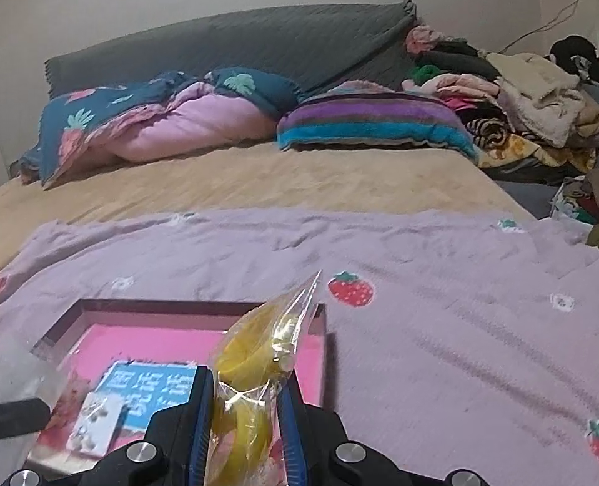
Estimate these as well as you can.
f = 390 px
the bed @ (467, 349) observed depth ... 13.6 in
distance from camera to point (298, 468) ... 2.8 in
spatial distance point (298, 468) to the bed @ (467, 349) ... 12.8 in
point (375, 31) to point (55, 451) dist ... 82.6 in
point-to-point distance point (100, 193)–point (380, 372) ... 38.3 in
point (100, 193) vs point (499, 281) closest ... point (499, 281)
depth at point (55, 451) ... 9.8 in
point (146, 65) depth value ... 73.4 in
